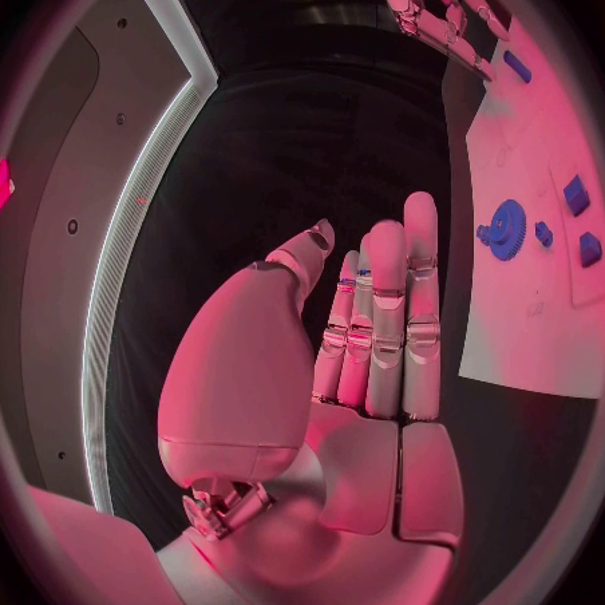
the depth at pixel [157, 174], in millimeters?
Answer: Around 936 millimeters.
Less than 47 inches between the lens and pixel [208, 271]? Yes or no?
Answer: yes
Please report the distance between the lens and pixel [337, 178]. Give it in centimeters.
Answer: I'd say 67.2 centimeters.
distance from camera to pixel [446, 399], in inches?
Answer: It's roughly 8.6 inches from the lens.
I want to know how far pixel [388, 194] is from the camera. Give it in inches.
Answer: Roughly 24.3 inches.
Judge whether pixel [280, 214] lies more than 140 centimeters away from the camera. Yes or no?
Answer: no
